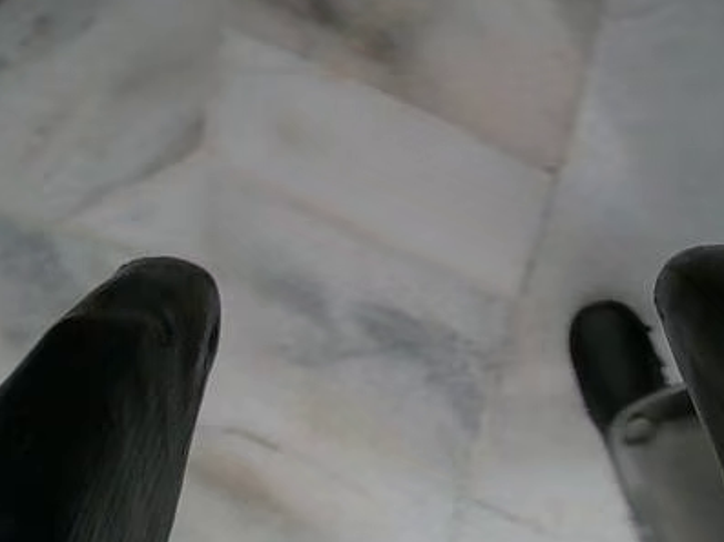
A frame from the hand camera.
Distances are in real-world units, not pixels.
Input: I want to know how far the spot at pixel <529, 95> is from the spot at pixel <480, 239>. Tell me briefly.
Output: Roughly 5.0 inches in a straight line.
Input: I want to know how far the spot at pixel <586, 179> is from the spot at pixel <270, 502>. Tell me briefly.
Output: Roughly 16.3 inches in a straight line.
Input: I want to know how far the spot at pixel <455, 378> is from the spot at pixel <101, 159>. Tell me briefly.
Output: Roughly 15.0 inches in a straight line.
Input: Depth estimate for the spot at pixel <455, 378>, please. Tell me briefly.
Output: 25.4 inches from the camera.
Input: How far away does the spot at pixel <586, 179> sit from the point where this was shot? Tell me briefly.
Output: That's 23.5 inches.
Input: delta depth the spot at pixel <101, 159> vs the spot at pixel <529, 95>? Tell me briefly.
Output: Around 3.7 inches deeper.
